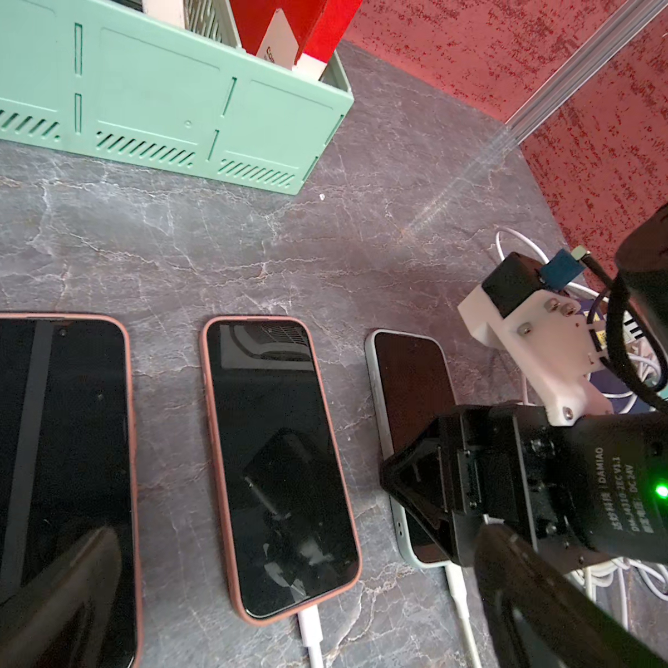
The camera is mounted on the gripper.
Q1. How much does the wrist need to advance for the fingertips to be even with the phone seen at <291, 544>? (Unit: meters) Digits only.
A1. 0.07

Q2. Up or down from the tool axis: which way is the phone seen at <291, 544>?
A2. down

